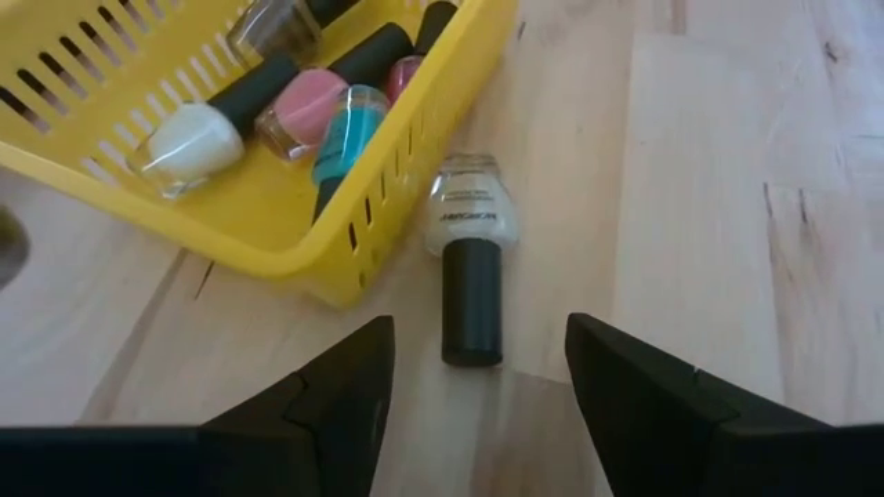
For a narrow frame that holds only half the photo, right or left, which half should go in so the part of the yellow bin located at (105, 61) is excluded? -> Right
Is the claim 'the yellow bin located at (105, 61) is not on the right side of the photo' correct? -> Yes
